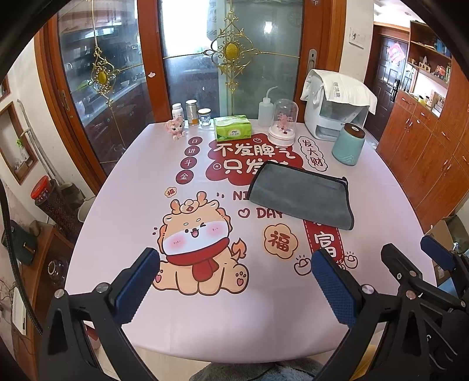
<question>Edge to edge, how wide is the green tissue box at (x=233, y=129)? Answer in a sentence.</question>
<answer>The real width of the green tissue box at (x=233, y=129) is roughly 13.5 centimetres.</answer>
<question>Which is nearer to the camera, would you say: the pink figurine at (x=176, y=129) or the grey towel at (x=302, y=195)? Answer in a sentence.</question>
<answer>Depth-wise, of the pink figurine at (x=176, y=129) and the grey towel at (x=302, y=195), the nearer is the grey towel.</answer>
<question>Determine whether the teal canister at (x=349, y=144) or the printed pink tablecloth at (x=117, y=223) is closer to the camera. Answer in a sentence.</question>
<answer>Between the teal canister at (x=349, y=144) and the printed pink tablecloth at (x=117, y=223), the one closer to the camera is the printed pink tablecloth.</answer>
<question>Can you tell how far the squeeze bottle at (x=265, y=110) is from the camera? Answer in a sentence.</question>
<answer>Seen from the camera, the squeeze bottle at (x=265, y=110) lies at a depth of 67.8 centimetres.</answer>
<question>From the camera, how far is the green tissue box at (x=233, y=129)? Answer in a sentence.</question>
<answer>From the look of it, the green tissue box at (x=233, y=129) is 62.5 centimetres from the camera.</answer>
